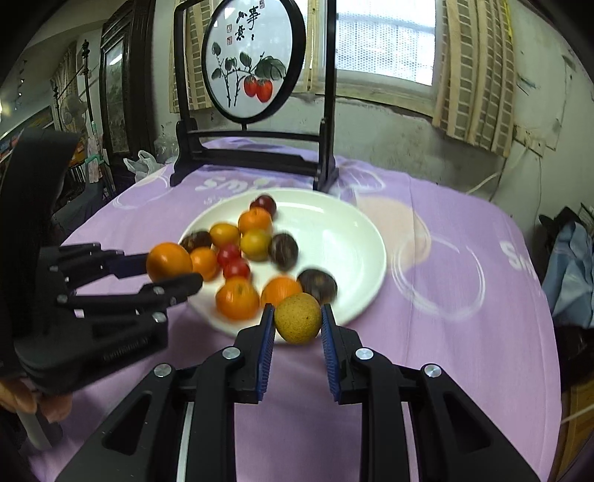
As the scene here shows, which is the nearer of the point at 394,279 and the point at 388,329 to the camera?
the point at 388,329

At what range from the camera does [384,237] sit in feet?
1.022

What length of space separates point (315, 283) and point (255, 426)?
0.149 meters

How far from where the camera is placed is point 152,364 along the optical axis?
180 millimetres

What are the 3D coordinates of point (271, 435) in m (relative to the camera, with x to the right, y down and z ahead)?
(-0.022, 0.151, 0.145)

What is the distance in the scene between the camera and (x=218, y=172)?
0.488 meters

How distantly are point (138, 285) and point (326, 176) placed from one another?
0.357 m

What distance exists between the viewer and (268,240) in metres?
0.265

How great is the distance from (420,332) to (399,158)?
89.5cm

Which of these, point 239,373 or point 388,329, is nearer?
point 239,373

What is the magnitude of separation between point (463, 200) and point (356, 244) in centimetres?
31.1

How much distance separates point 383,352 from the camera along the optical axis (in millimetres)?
200

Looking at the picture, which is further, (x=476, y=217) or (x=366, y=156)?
(x=366, y=156)

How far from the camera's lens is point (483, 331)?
0.193m

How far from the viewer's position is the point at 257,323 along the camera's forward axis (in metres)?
0.215

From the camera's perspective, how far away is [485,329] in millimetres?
195

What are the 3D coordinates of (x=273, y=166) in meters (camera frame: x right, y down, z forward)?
(-0.048, -0.171, 0.428)
